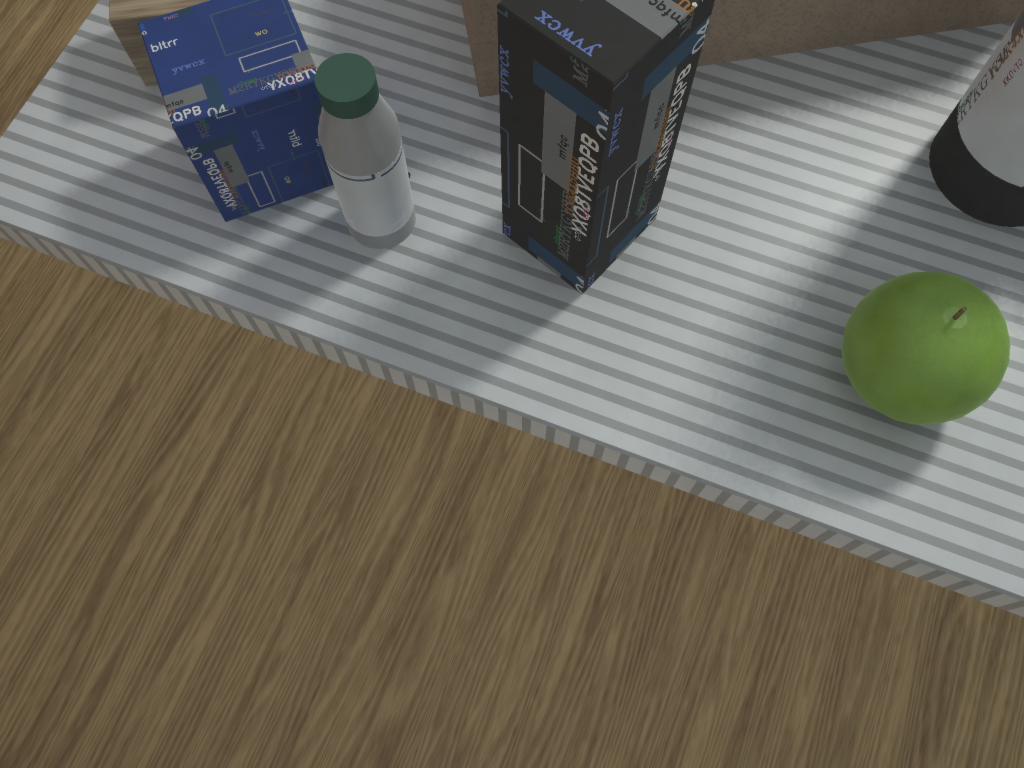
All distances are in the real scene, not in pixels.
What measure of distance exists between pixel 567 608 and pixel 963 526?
839mm

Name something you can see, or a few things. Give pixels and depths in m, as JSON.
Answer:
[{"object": "box", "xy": [241, 100], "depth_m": 0.483}]

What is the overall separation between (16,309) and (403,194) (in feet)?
3.897

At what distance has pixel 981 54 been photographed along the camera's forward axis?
611 mm

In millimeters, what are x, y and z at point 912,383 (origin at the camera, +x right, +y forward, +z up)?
(204, 459, 0)

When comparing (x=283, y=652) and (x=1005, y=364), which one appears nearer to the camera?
(x=1005, y=364)

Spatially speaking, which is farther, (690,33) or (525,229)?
(525,229)

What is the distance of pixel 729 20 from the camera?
0.572 m

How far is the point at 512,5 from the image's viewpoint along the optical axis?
38.5 cm

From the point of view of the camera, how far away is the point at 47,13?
1678mm

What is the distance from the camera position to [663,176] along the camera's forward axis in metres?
0.516

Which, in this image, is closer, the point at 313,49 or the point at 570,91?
the point at 570,91

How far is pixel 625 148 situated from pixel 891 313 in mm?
164

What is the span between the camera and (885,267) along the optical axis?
0.552 meters

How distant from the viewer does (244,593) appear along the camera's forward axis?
4.227ft

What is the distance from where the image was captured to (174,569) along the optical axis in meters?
1.301

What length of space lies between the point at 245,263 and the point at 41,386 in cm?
102.7

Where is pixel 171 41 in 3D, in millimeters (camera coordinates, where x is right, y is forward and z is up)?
(-188, 498, 189)
